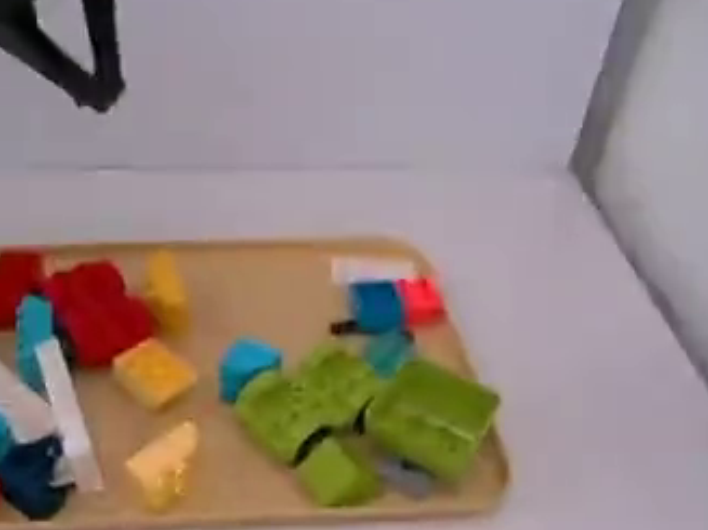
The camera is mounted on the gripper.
Input: Not the length, the width: how wide is the yellow block at (161, 466)? No need to be exact.
Output: approximately 38 millimeters
Input: When you look at this picture and think about how far things are from the camera, which would you say is nearer, the yellow block at (161, 466) or the tray at (271, 293)?
Output: the yellow block
Input: Find the distance between the yellow block at (161, 466) and the tray at (271, 293). No need to be exact.
Output: approximately 210 millimeters
